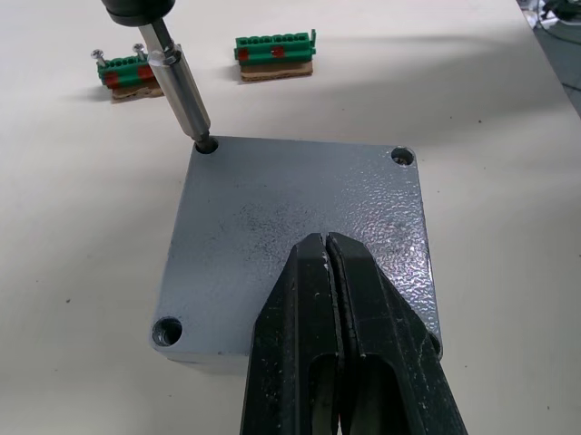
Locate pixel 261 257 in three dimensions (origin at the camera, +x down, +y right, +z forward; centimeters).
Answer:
(1.1, -0.9, 10.1)

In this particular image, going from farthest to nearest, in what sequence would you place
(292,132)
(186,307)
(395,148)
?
(292,132), (395,148), (186,307)

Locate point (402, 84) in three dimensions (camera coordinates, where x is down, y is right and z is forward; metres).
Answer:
(-0.080, 0.066, 0.213)

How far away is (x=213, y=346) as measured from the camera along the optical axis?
0.293 ft

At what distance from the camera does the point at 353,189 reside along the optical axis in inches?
4.47

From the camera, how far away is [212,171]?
0.381ft

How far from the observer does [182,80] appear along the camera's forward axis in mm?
98

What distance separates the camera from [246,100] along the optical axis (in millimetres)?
206

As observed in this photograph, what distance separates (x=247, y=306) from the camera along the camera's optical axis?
94mm

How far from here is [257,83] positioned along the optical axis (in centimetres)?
21.3

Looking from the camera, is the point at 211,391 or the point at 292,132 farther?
the point at 292,132

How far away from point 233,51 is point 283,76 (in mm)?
33

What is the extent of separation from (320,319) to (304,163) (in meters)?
0.07

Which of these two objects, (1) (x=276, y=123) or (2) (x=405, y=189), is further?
(1) (x=276, y=123)

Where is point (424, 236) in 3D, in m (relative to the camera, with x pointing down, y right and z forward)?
(0.006, 0.039, 0.106)

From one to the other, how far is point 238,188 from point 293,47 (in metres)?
0.13

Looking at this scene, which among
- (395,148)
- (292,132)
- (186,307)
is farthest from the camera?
(292,132)

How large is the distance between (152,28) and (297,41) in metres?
0.14

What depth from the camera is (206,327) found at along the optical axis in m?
0.09

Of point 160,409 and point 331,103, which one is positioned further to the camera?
point 331,103

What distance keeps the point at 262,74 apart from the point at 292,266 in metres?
0.17

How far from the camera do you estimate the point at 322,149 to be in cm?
12.1

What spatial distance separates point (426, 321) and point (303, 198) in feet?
0.16
